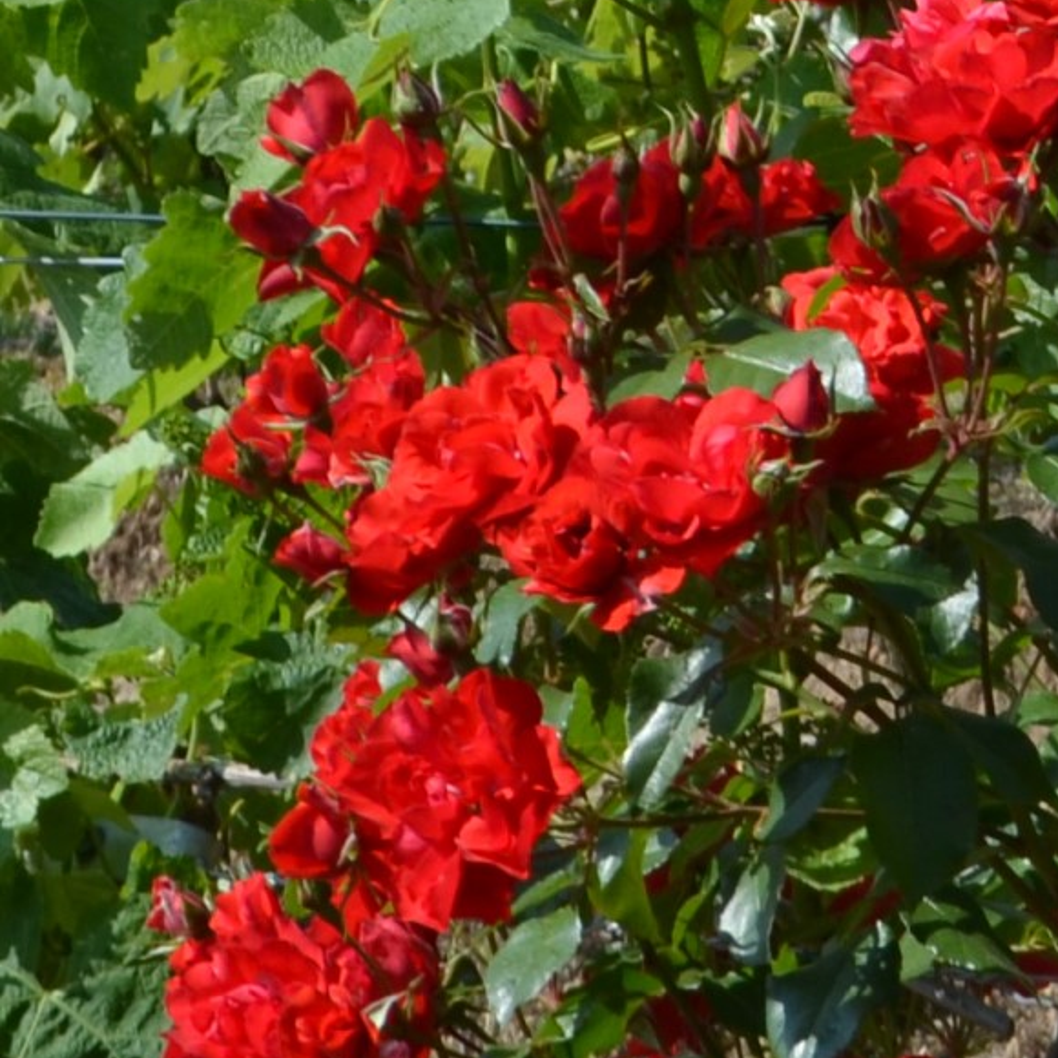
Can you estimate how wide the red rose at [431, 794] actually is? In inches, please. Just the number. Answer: 2.9
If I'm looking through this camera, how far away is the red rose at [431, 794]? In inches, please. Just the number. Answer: 46.0
